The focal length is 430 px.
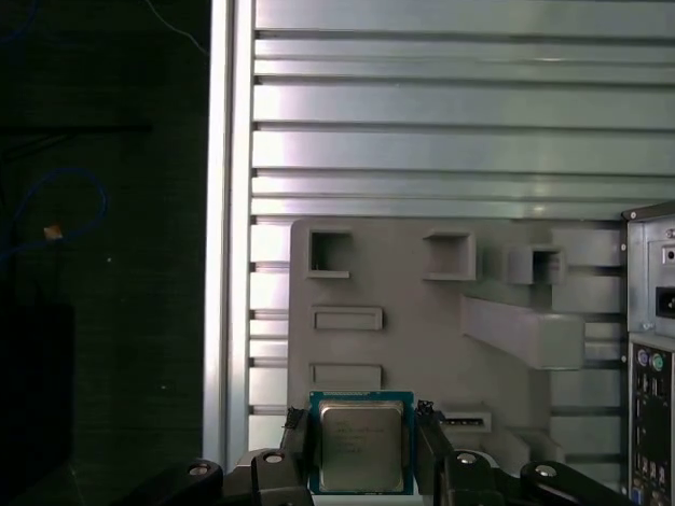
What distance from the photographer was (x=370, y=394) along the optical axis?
15.2 cm

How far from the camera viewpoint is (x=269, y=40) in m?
0.366

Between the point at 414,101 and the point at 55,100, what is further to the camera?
the point at 55,100

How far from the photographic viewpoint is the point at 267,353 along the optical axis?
35.7 centimetres

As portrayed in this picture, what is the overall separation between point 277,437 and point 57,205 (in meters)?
1.163

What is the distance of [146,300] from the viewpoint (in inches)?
46.98

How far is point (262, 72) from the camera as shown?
0.365 m

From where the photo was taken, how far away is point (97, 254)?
3.924 ft

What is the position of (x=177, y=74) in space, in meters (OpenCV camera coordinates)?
(-0.458, -0.511, 1.218)

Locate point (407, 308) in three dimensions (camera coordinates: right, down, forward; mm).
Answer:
(57, 46, 351)

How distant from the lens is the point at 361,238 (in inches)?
13.93

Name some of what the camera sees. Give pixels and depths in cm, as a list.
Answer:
- single grey moulded tray (423,340): 35.0 cm

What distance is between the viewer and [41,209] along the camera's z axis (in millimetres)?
1196

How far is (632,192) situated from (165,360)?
1.159 m

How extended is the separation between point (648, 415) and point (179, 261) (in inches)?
43.96

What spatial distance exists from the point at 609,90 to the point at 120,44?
129.8cm

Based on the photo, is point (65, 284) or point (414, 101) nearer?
point (414, 101)

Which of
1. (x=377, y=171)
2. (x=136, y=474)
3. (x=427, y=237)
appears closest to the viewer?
(x=427, y=237)
